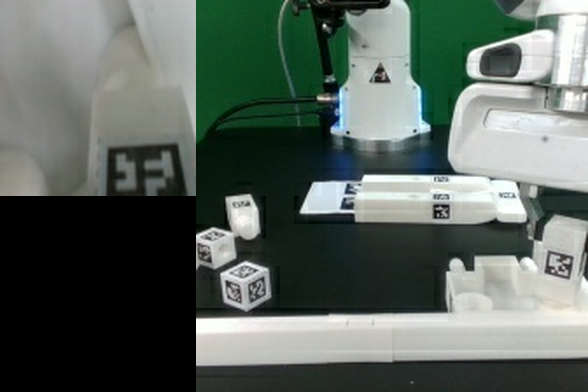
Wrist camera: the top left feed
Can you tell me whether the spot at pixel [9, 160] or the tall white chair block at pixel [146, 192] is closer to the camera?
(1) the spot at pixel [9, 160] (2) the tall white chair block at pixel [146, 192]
(2) the tall white chair block at pixel [146, 192]
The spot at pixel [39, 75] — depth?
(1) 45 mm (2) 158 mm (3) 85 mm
(2) 158 mm
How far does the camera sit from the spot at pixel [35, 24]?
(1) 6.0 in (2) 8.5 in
(1) 6.0 in
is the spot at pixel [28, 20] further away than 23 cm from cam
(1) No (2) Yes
(1) No
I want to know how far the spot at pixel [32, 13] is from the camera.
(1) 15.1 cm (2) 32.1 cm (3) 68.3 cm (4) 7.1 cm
(1) 15.1 cm
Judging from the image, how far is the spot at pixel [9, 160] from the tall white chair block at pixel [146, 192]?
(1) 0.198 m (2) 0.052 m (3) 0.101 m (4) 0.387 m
(3) 0.101 m
